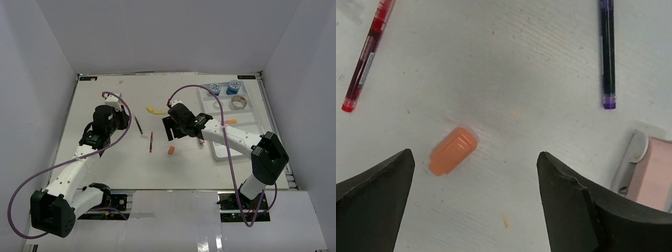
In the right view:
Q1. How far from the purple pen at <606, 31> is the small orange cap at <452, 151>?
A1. Around 157 millimetres.

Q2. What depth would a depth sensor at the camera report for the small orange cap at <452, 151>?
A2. Close to 242 millimetres.

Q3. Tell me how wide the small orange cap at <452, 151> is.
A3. About 26 millimetres across.

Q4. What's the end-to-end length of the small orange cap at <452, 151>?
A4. 50 millimetres end to end.

